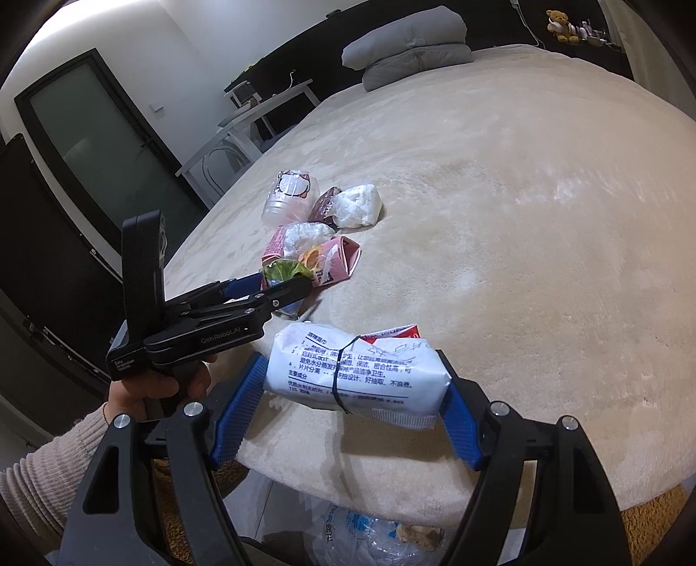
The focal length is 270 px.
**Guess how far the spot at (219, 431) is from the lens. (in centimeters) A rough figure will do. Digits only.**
6

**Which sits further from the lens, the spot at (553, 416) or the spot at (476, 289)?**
spot at (476, 289)

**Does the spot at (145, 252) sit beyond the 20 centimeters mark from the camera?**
no

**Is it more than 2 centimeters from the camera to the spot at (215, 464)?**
yes

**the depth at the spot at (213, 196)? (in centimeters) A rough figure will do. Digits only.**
146

